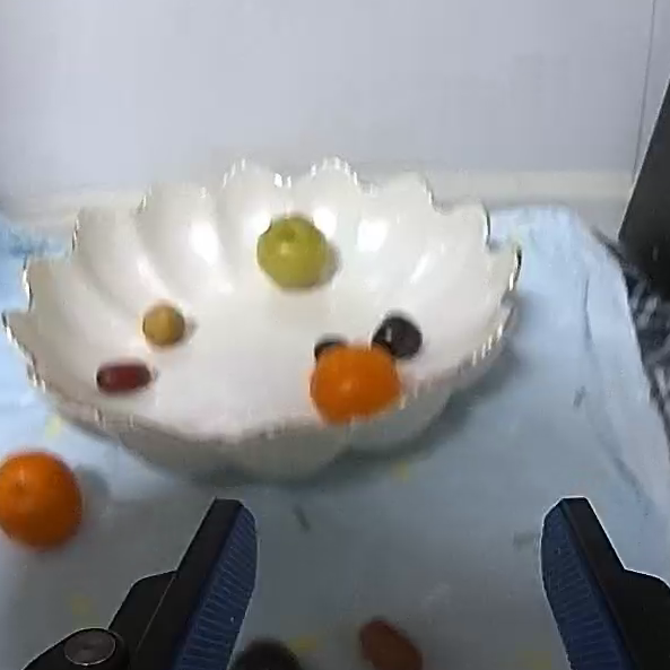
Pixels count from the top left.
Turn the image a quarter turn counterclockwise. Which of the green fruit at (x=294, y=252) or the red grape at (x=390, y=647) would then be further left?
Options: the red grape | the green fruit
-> the green fruit
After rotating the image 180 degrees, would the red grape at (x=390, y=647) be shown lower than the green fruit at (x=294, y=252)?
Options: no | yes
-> no
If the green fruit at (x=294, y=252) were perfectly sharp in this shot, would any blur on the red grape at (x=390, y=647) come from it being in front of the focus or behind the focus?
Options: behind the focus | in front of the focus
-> in front of the focus
